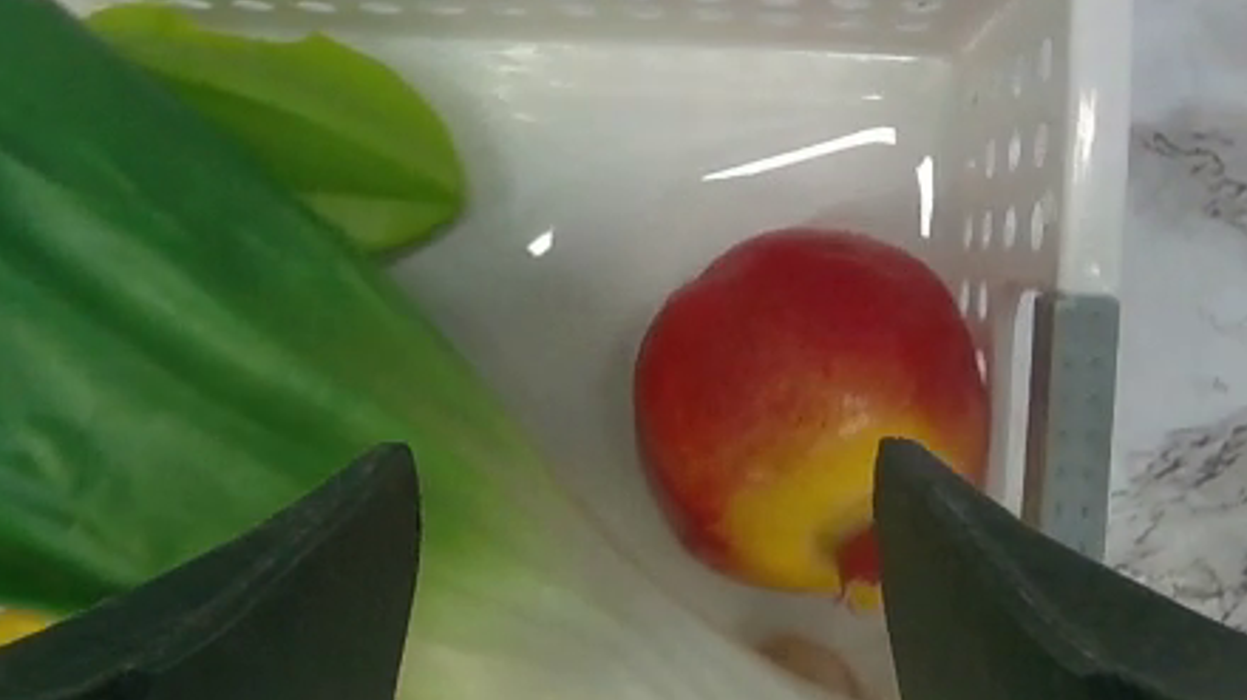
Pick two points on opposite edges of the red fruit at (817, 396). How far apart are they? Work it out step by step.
Real size ~ 7.1 cm
Opposite edges: (687, 543), (930, 270)
Size in the image = sqrt((930 - 687)**2 + (543 - 270)**2) = 365 px
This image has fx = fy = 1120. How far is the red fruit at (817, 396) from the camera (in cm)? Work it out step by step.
Distance = focal length * real size / size in the image = 1120 * 7.1 / 365 = 21.8 cm
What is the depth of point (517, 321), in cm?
27.7
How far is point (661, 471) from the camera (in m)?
0.217
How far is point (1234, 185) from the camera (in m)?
0.265
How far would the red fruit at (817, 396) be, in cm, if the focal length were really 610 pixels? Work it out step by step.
Distance = focal length * real size / size in the image = 610 * 7.1 / 365 = 11.9 cm
